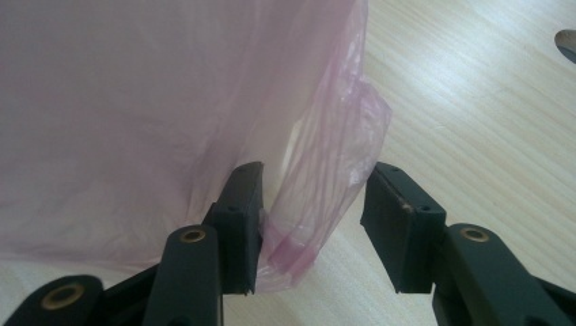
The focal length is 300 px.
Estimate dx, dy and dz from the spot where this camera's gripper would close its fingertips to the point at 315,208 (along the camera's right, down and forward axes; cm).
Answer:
(0.3, 1.2, 0.8)

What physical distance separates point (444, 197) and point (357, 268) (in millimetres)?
73

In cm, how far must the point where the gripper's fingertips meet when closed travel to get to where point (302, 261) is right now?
4.3

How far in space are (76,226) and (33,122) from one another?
0.082 meters

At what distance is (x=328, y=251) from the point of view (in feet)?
0.528

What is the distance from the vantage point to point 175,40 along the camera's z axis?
216mm

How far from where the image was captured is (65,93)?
0.637 feet

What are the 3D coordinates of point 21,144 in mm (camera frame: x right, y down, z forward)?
(-159, -11, 175)

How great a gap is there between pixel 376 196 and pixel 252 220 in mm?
41

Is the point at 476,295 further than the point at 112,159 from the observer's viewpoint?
No

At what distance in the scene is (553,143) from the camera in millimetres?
210

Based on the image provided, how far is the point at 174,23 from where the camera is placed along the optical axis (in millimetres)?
217

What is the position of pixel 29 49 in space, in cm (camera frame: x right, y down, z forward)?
(-17.4, -7.6, 19.8)

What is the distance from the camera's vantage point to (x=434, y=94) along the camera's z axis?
218mm

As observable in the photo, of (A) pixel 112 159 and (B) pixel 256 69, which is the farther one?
(B) pixel 256 69

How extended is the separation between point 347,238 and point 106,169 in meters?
0.146

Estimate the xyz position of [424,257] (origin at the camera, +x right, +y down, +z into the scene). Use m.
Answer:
(0.034, 0.024, 0.074)

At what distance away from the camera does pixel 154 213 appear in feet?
0.540

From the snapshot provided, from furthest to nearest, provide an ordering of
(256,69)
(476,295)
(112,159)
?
(256,69)
(112,159)
(476,295)

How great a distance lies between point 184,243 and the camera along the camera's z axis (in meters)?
0.065

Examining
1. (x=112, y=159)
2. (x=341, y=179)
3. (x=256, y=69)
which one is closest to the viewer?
(x=341, y=179)

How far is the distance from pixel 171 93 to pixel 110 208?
0.281 feet

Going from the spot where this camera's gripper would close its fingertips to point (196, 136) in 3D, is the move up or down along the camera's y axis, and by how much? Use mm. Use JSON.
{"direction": "up", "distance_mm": 24}

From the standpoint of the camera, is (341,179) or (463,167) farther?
(463,167)

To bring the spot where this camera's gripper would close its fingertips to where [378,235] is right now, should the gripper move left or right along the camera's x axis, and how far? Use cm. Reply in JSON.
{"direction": "right", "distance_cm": 1.9}

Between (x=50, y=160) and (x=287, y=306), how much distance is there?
0.524 ft

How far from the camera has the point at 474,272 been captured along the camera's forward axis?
0.056m
